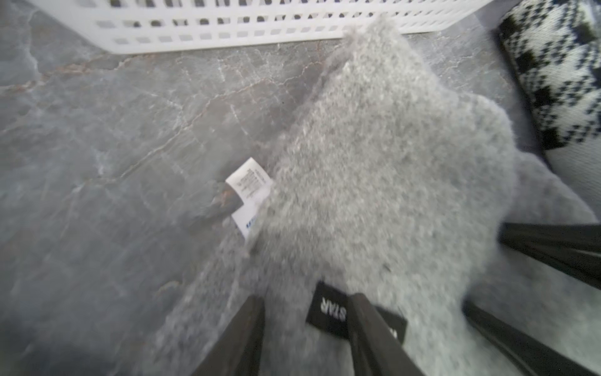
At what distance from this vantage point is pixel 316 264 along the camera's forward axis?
0.104 metres

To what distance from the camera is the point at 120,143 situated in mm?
119

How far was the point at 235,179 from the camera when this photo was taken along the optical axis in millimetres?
132

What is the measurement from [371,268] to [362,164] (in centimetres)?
5.0

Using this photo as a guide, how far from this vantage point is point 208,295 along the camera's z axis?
0.116m

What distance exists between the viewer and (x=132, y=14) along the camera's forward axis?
3.71 inches

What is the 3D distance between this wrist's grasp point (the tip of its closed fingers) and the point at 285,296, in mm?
9

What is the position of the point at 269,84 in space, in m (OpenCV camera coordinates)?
(-0.022, -0.066, 0.147)

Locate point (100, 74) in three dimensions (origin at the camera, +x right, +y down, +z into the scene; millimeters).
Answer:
(-117, -60, 122)

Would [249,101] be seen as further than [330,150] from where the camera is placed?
Yes

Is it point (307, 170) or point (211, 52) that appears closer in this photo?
point (307, 170)

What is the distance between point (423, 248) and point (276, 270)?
78 mm

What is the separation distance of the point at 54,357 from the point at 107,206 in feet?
0.223

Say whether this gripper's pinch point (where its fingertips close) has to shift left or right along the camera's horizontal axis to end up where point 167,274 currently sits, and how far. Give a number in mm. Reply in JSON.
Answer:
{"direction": "left", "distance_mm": 74}

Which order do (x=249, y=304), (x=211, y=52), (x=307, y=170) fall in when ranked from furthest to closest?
(x=211, y=52) > (x=307, y=170) > (x=249, y=304)

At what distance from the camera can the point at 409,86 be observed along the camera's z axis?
0.384 feet

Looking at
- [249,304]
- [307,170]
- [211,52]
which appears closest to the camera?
[249,304]

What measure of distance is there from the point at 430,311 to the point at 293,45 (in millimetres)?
181

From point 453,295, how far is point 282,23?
173 mm

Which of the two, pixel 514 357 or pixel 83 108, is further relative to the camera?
pixel 83 108

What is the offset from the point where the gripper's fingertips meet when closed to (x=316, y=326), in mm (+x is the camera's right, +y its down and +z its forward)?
(7, 11, 3)

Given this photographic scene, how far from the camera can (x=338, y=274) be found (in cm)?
10.4

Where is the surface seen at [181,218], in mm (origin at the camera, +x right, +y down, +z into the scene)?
(-70, 18, 121)

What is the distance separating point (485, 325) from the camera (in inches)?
4.25

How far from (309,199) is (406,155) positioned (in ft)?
0.192

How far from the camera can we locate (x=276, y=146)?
0.142 metres

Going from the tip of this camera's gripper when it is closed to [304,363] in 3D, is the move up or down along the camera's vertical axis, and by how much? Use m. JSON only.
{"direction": "down", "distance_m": 0.024}
